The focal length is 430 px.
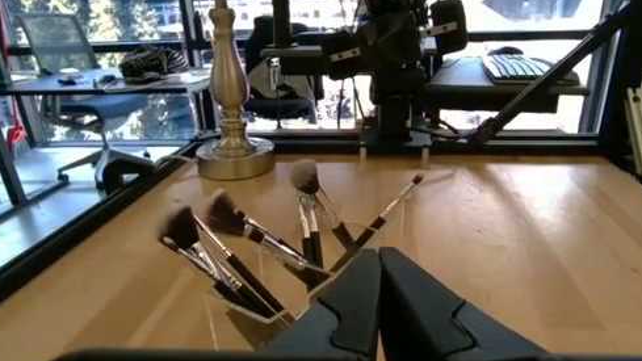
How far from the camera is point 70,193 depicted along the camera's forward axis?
3.08m

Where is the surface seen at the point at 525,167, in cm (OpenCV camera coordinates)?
(34.4, -2.2, 69.9)

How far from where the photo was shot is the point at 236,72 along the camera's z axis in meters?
0.65

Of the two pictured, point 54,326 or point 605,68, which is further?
point 605,68

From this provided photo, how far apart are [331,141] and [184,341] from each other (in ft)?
1.70

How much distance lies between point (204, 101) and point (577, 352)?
233.3cm

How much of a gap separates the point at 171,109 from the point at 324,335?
11.984 ft

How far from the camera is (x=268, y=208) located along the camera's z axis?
57.8 centimetres

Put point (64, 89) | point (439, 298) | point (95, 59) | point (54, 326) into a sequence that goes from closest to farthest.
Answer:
point (439, 298) < point (54, 326) < point (64, 89) < point (95, 59)

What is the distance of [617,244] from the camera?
1.510 feet

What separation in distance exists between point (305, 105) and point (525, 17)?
1.81 meters

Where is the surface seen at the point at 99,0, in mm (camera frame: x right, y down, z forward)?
(-1710, -1388, 3389)

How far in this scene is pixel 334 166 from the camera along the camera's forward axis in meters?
0.72

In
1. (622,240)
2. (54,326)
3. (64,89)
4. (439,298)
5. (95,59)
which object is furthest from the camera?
(95,59)

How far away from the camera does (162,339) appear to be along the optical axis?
0.35m

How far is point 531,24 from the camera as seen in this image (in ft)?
10.52

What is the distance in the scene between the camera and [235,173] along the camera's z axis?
669mm

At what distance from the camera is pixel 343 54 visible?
59.6 centimetres

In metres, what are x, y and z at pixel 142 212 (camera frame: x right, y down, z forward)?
(-0.240, 0.043, 0.583)

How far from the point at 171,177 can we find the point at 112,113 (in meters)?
2.61

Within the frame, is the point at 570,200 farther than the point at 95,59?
No

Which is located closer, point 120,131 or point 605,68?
point 605,68

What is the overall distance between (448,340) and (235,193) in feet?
1.92
